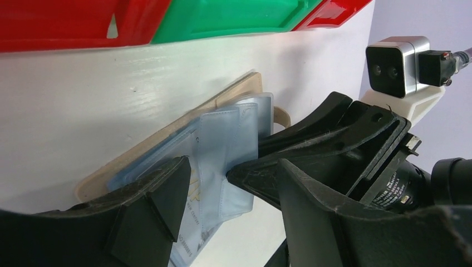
1. What's the z-distance of the beige card holder near (91, 189) from the camera?
Around 12.0 cm
2. Does the beige card holder near (91, 189) appear on the left or right relative to the tool tip?
Left
